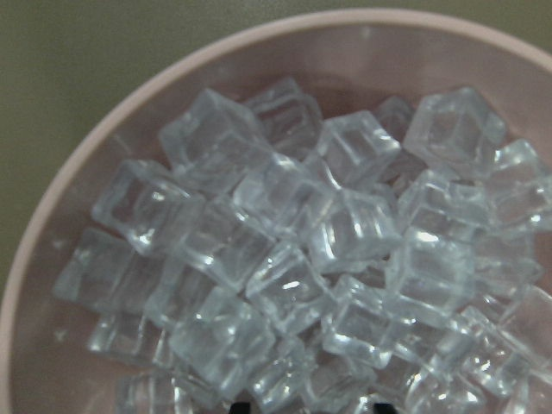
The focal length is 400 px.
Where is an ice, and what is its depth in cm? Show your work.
Pixel: (142, 204)
Endpoints: (111, 180), (183, 233)
Span in the image = √((183 − 111)² + (233 − 180)²) = 89 px
True span ≈ 2.9 cm
Depth = focal length × true span ÷ span in the image = 400 × 2.9 ÷ 89 = 13.0 cm
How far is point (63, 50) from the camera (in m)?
0.19
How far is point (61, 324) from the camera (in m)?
0.13
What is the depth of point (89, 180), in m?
0.13
